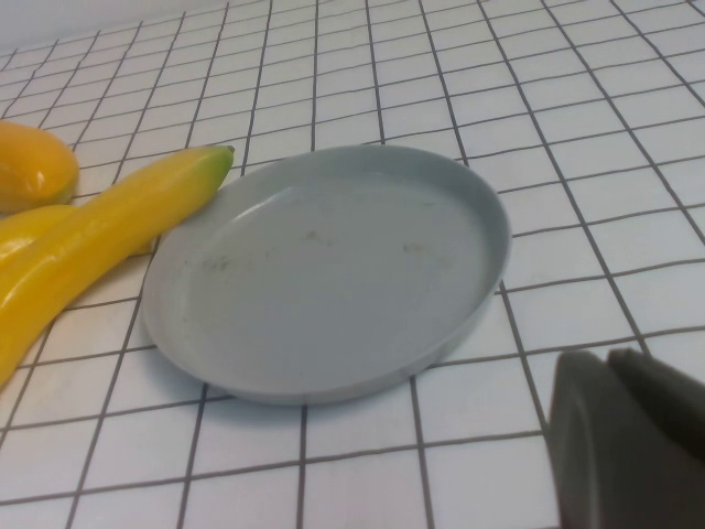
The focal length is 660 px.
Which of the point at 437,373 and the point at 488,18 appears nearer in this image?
the point at 437,373

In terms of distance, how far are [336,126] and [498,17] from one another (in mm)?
188

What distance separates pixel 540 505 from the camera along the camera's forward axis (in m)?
0.231

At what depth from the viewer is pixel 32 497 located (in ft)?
0.899

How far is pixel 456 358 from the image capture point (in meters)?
0.285

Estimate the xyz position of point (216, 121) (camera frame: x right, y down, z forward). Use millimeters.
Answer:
(-95, -113, 499)

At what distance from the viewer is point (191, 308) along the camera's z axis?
13.35 inches

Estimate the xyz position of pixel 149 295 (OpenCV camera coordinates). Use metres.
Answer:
(-0.097, 0.012, 0.331)

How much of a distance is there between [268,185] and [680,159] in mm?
230

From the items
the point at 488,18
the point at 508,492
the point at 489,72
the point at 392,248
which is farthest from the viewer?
the point at 488,18

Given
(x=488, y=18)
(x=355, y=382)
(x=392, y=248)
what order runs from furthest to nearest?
(x=488, y=18)
(x=392, y=248)
(x=355, y=382)

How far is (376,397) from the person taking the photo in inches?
10.94

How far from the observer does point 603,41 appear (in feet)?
1.566

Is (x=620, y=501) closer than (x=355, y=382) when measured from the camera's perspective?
Yes

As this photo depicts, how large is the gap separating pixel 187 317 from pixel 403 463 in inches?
5.47

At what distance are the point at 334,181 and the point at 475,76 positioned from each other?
150mm

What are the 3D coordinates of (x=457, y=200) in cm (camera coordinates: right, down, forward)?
(6.2, -3.9, 35.8)

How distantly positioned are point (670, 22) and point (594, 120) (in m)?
0.142

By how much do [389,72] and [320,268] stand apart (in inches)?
8.94

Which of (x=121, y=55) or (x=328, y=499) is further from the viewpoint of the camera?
(x=121, y=55)

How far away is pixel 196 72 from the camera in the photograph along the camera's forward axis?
0.577 m

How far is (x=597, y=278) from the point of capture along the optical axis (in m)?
0.306

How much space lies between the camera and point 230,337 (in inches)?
12.53
